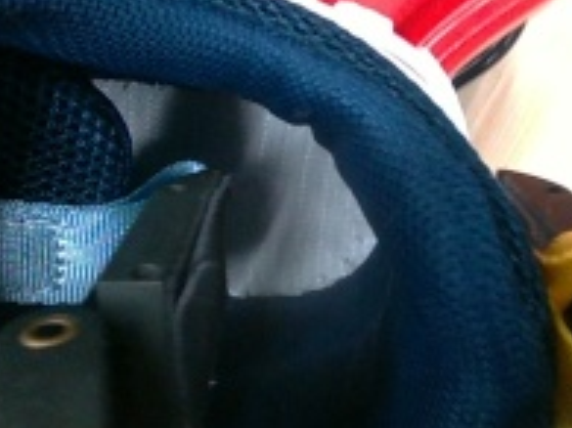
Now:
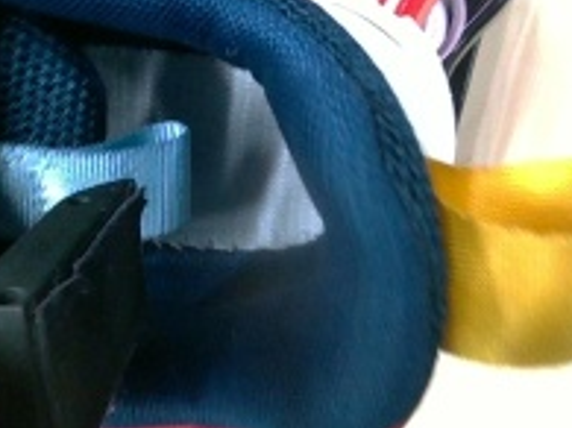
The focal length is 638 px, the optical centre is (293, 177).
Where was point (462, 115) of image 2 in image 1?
hidden
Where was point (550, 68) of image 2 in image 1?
[512, 136]
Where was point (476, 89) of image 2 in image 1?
hidden
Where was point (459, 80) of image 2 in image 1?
hidden
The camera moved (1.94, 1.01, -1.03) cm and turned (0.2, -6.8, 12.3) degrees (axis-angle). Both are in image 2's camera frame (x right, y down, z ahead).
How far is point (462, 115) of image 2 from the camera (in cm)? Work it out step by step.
Match in image 1: hidden, so can't triangulate
Depth by eye ≈ 46.8 cm
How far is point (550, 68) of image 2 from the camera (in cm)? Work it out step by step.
Match in image 1: (512, 136)
Lens distortion: small
With the camera's turn undone = (512, 136) rotated by (-0.2, 6.8, -12.3) degrees = (585, 80)
Disparity in x = 585 − 550 = 35 px
Pixels from centre = 585 − 293 = 292 px
Depth = (focal length × move right − pixels from centre × move ahead) / disparity = (638 × 1.94 − 292 × (-1.03)) / 35 = (1237.72 − (-300.76)) / 35 = 1538.48 / 35 = 44.0 cm
